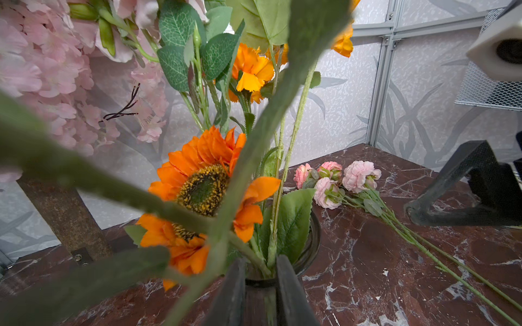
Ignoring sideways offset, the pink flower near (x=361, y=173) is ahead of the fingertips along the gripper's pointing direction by 28.8 centimeters.
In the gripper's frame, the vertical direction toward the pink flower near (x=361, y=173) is down.
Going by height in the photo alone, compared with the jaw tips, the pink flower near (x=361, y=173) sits higher.
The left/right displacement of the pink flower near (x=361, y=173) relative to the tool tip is 22.6 centimeters right.
